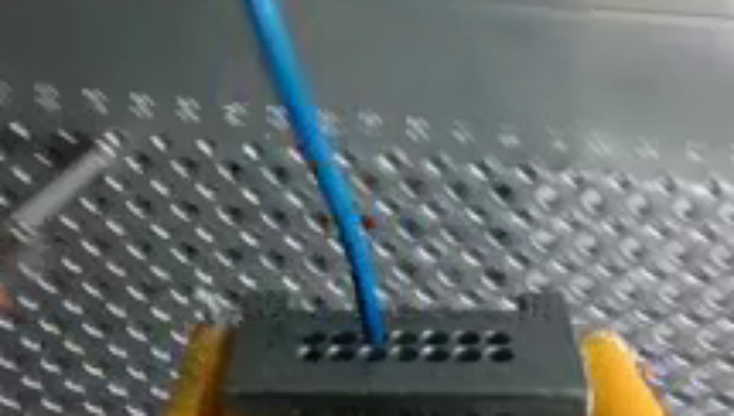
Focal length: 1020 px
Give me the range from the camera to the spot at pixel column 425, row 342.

13.5 cm

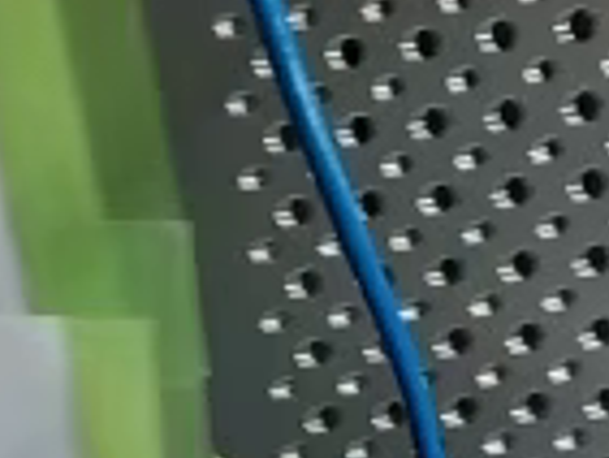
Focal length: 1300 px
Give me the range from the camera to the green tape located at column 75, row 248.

38.0 cm

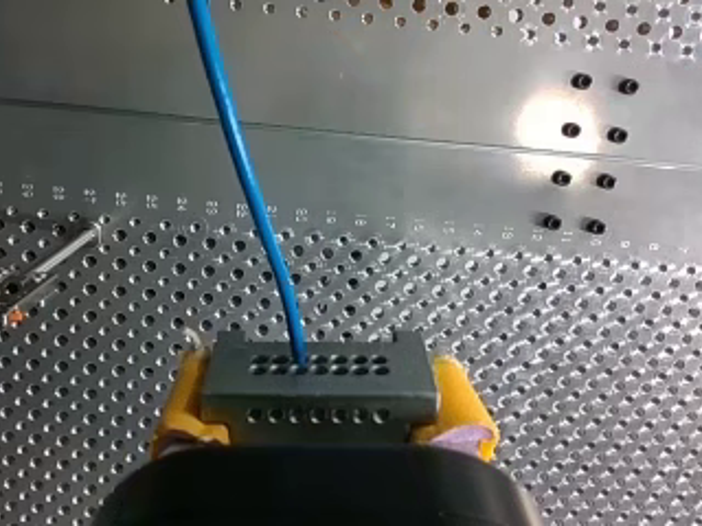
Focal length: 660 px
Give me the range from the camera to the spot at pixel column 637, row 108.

43.7 cm

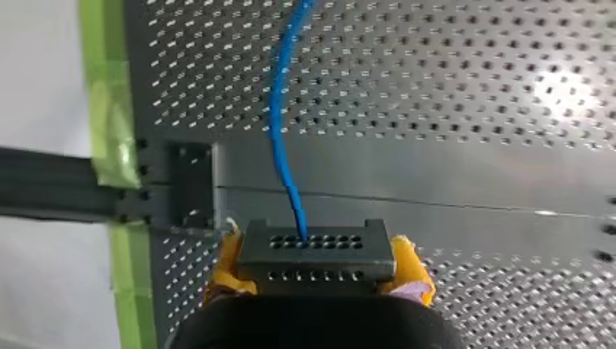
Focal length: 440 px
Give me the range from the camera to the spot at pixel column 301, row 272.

12.9 cm

